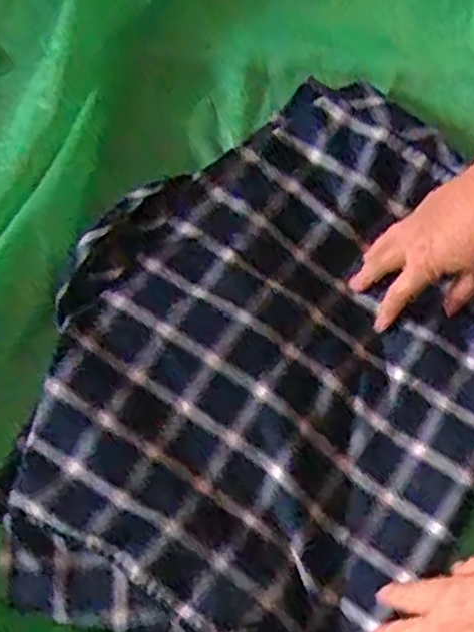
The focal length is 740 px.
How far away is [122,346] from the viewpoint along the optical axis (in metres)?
0.608

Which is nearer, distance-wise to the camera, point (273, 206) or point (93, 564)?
point (93, 564)

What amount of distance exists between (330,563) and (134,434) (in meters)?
0.183

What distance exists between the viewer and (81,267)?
64.0 centimetres

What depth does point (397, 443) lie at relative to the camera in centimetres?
57.8

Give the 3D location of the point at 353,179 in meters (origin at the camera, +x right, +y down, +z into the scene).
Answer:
(0.106, -0.122, 0.683)

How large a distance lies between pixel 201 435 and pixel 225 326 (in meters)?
0.093

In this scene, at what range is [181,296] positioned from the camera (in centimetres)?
63.3

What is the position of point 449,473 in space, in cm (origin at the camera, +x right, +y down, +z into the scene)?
(16.6, 12.2, 55.8)

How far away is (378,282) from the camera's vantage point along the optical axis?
0.636 meters

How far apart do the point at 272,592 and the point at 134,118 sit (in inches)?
19.25

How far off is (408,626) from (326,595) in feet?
0.290

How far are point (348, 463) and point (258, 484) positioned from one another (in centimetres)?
7.4

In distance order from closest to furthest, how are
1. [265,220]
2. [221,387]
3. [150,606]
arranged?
[150,606]
[221,387]
[265,220]

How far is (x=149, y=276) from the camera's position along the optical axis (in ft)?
2.104

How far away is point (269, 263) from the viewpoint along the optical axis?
0.654 meters

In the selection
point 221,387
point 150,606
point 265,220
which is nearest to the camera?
point 150,606

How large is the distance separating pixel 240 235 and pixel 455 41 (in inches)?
11.29

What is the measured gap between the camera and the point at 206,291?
63.5 cm

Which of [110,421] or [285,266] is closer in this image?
[110,421]

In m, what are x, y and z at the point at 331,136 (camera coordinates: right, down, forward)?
(0.087, -0.162, 0.698)

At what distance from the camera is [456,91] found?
0.721 metres

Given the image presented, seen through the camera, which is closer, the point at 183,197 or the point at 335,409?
the point at 335,409
